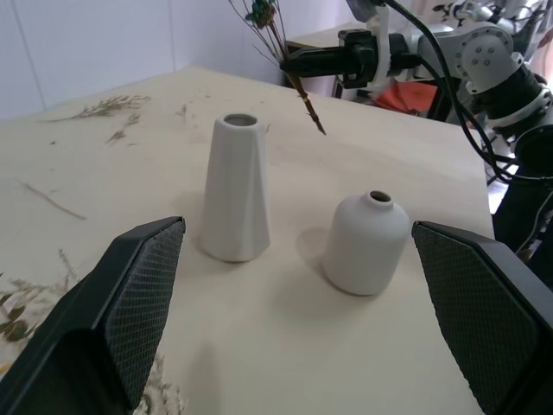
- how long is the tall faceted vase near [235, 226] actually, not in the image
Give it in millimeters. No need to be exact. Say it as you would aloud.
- One hundred forty-four millimetres
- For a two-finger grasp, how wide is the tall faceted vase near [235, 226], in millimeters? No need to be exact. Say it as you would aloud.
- Fifty-eight millimetres
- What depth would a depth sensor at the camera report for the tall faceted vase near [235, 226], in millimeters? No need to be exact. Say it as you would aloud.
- Three hundred thirty millimetres
